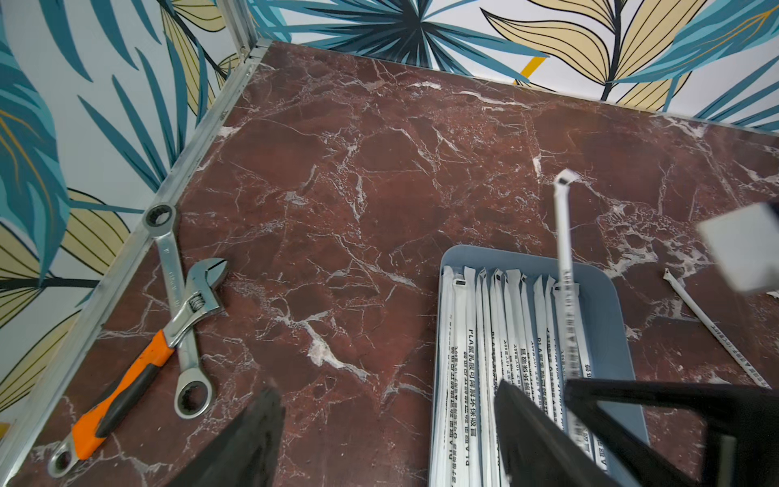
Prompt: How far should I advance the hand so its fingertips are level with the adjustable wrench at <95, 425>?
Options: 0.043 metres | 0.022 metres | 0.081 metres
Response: 0.081 metres

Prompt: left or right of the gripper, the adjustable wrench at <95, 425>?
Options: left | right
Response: left

